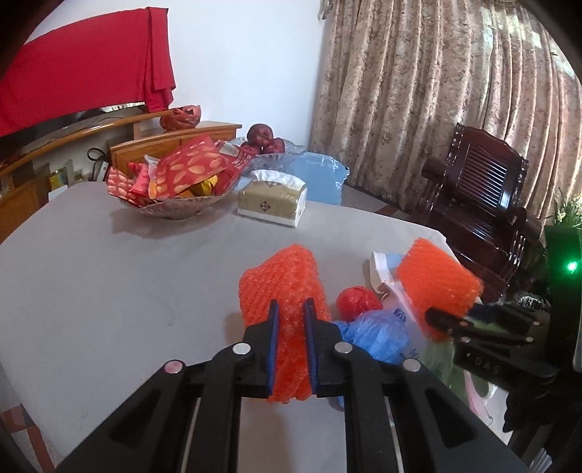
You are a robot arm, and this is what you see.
What's the range from the camera to pixel (154,354)? Tell me briefly. The distance between the lens and pixel (154,354) is 18.0 centimetres.
Find the distance between pixel (349,234) and the camera. Tell me briefly. The depth of pixel (349,234) is 41.6 centimetres.
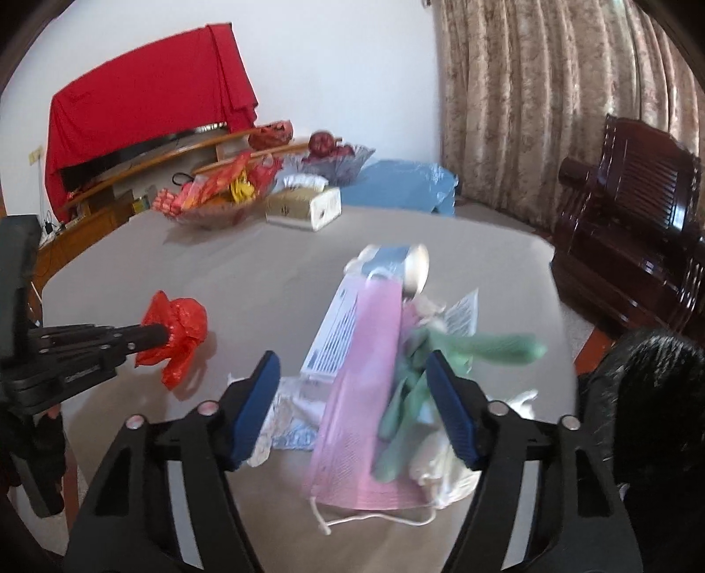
What's the range from the camera to pixel (214,363)? Tell me briefly. The distance between the lens and pixel (214,363) is 22.2 centimetres.
Find the distance between pixel (461,329) and the camera. Tell me briefly. The depth of pixel (461,329) is 20.9 centimetres.
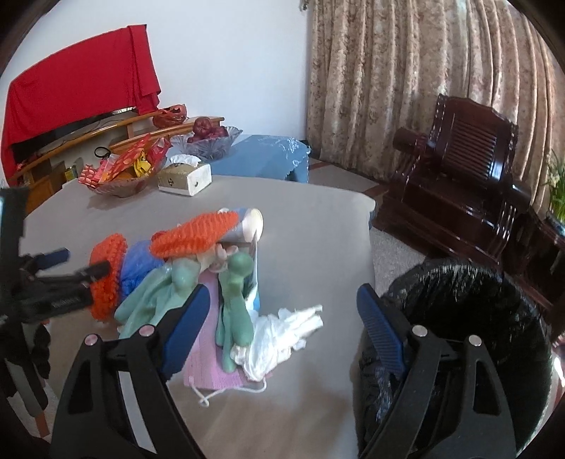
What's the range from the camera to pixel (133,266)? Tell me briefly. The distance between the lens and pixel (133,266) is 20.6 centimetres.
Find the distance between pixel (356,390) and the camera. Tell me briefly. The depth of pixel (356,390) is 15.2 centimetres.
